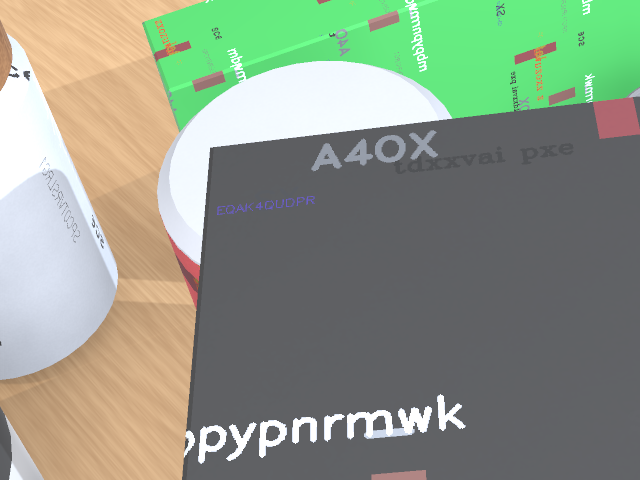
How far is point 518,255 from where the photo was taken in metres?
0.178

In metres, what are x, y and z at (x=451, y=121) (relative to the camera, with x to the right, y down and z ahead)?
(0.019, -0.017, 0.197)

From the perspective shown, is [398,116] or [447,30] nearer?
[398,116]

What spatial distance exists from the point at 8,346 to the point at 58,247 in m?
0.037

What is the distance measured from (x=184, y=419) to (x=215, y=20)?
121 mm

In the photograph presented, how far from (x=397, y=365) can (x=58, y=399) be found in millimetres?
276

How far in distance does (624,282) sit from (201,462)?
0.189 feet

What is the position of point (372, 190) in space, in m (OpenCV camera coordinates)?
(0.007, -0.007, 0.191)

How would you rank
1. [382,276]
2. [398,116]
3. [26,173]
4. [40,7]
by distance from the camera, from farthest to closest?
[40,7]
[26,173]
[398,116]
[382,276]

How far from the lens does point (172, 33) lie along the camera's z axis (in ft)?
1.311

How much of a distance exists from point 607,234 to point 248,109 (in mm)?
171

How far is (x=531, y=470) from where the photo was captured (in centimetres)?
15.7

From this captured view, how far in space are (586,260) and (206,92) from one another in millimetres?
227

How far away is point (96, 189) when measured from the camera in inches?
19.22

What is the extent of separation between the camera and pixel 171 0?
0.554 m

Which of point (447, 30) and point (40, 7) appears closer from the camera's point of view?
point (447, 30)

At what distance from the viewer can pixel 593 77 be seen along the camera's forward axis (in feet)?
1.416

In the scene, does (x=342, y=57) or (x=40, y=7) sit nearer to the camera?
(x=342, y=57)

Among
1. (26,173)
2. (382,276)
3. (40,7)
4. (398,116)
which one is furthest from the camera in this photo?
(40,7)

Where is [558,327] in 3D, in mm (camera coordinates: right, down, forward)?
(30, 11, 170)

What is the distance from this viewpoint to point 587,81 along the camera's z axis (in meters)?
0.432

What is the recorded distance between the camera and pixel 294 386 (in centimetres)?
17.0

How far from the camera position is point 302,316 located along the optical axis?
0.178 m
